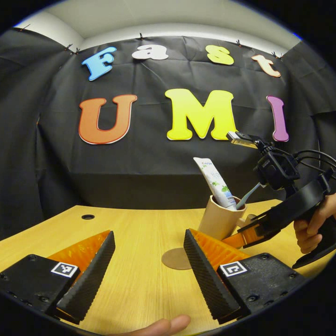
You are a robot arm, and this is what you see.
- What is the depth value of the round brown coaster at (x=176, y=258)? Use inches.
- About 10.2 in
- If I drew a straight line from the round brown coaster at (x=176, y=258) to the surface at (x=230, y=116), how long would it be? Use inches.
- About 26.4 in
- Say which is nearer to the lens: the wooden desktop at (x=134, y=228) or the surface at (x=204, y=148).
- The wooden desktop at (x=134, y=228)
- Measure the straight-line distance from the beige cup at (x=216, y=223) to the surface at (x=51, y=80). Use inches.
- About 40.1 in
- I want to know how far the beige cup at (x=216, y=223) is from the camera. Use inches.
- About 10.3 in
- Give me the depth of the surface at (x=230, y=116). Use inches.
- About 24.7 in
- how far is the surface at (x=188, y=99) from the wooden desktop at (x=134, y=228) in real life
Use inches.
- About 25.3 in
- distance camera the surface at (x=31, y=148)
Use inches.
- About 17.5 in
